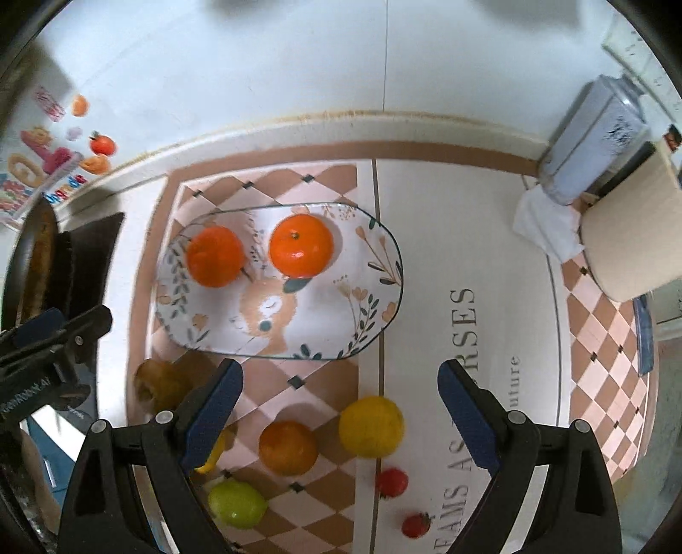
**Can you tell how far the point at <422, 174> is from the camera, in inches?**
About 11.7 inches

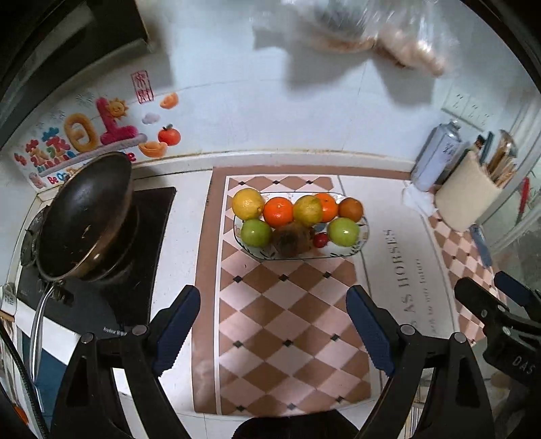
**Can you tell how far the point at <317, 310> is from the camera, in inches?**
About 13.3 inches

